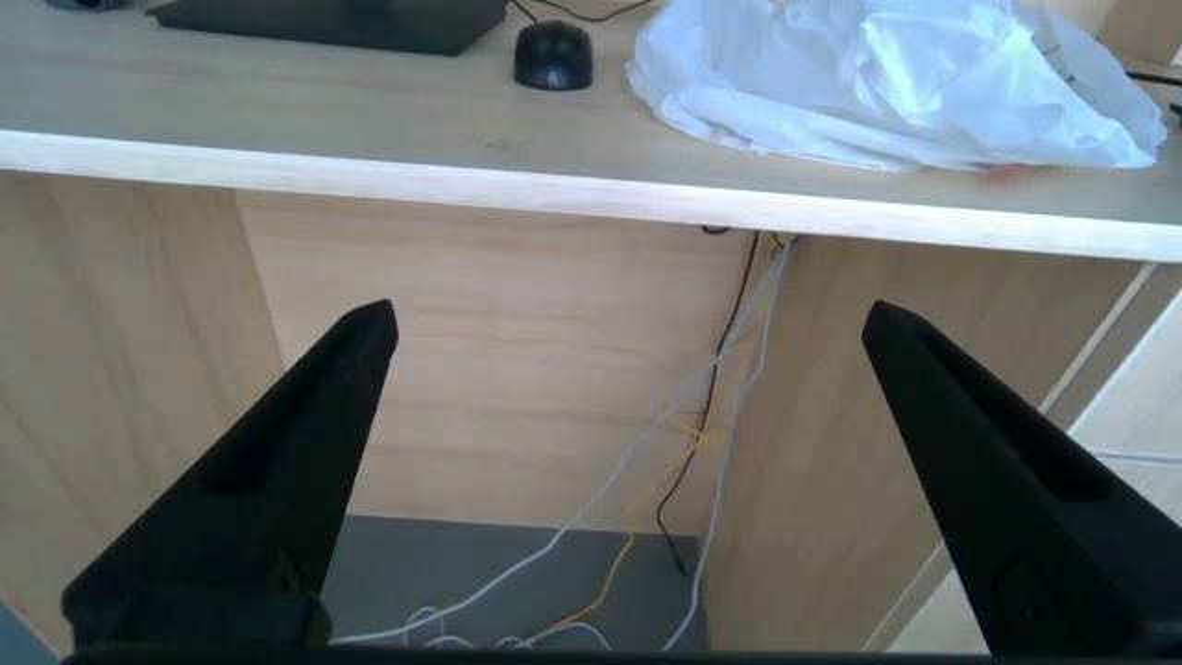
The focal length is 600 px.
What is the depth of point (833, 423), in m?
0.625
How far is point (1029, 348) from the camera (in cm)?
37.4
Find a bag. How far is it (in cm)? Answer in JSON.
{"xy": [887, 74], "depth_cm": 23.8}
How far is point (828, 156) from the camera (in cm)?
29.6
